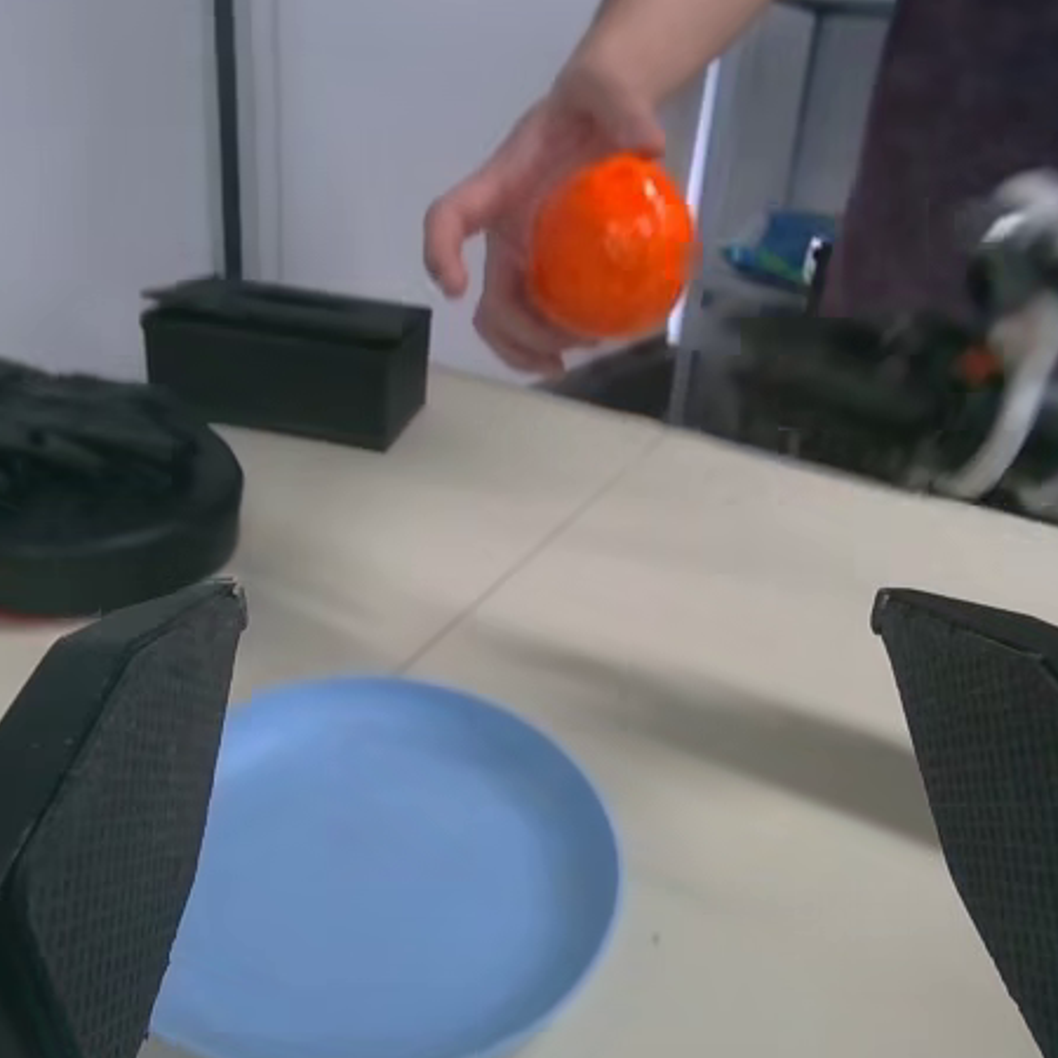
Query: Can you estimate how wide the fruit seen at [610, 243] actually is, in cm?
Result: 6.5 cm
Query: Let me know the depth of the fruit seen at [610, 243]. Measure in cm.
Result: 35.3 cm
